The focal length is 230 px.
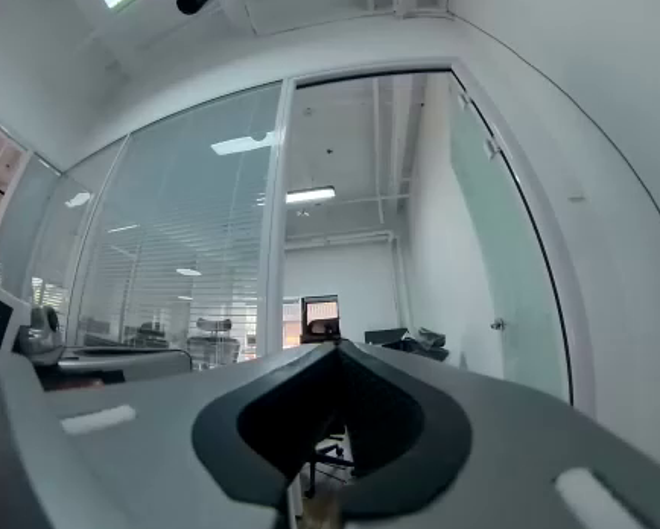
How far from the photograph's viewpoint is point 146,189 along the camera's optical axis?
1.040 meters

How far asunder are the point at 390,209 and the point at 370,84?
2818mm

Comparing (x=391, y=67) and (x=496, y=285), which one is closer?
(x=391, y=67)

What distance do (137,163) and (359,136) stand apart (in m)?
2.799

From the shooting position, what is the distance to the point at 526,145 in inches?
27.23

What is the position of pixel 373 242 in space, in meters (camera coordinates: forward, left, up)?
(4.800, -0.916, 0.460)

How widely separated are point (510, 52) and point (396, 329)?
427.8cm

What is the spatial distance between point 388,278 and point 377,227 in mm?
1114

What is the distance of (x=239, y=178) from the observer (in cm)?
91.1

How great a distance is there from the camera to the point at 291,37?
4.085 feet

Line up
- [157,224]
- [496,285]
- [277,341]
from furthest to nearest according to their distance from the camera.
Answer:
1. [496,285]
2. [157,224]
3. [277,341]

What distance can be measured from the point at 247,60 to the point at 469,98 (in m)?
1.525

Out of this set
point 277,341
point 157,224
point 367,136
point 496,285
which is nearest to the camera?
point 277,341

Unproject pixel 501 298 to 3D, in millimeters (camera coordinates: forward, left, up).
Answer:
(1262, -1081, -249)

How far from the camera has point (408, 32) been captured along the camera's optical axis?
1051 millimetres

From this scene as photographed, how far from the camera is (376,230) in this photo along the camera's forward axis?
15.486ft

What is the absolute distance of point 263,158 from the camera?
0.911 metres

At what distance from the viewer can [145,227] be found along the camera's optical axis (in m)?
0.961

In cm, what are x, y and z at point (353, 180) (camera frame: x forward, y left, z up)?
(402.3, -42.6, 155.0)

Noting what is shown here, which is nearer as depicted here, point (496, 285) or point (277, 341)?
point (277, 341)

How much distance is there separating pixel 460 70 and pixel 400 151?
2.112 meters

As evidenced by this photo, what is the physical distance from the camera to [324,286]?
4805mm
